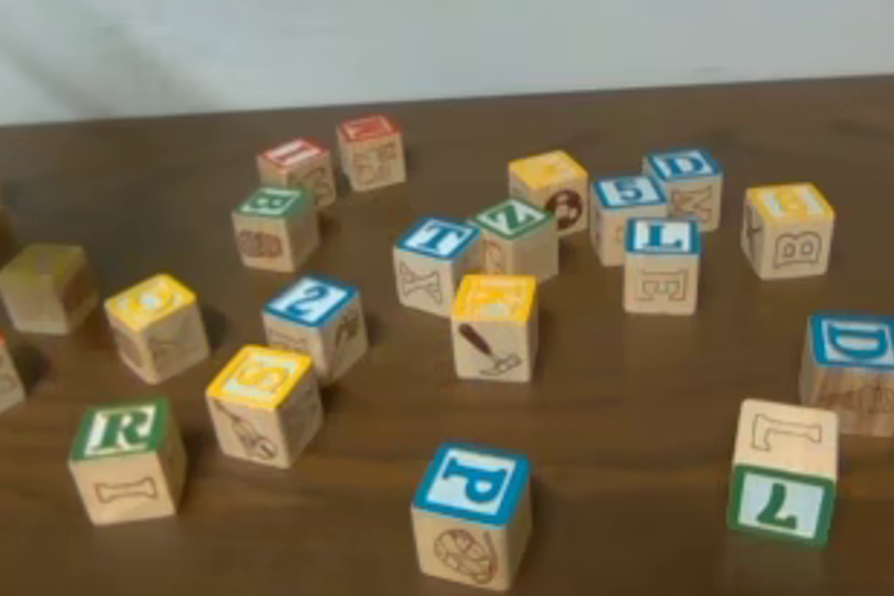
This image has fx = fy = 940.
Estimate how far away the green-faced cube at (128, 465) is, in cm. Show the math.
True size ≈ 3.9 cm
Edge pixels: (119, 407), (136, 518)
Size in pixels = √((136 − 119)² + (518 − 407)²) = 112 px
Distance = focal length × true size / size in pixels = 940 × 3.9 / 112 = 32.7 cm
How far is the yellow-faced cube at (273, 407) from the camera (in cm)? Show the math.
True size ≈ 4.4 cm
Edge pixels: (206, 394), (323, 417)
Size in pixels = √((323 − 206)² + (417 − 394)²) = 119 px
Distance = focal length × true size / size in pixels = 940 × 4.4 / 119 = 34.8 cm
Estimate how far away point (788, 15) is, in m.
0.576
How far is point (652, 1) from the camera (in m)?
0.578
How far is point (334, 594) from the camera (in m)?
0.295
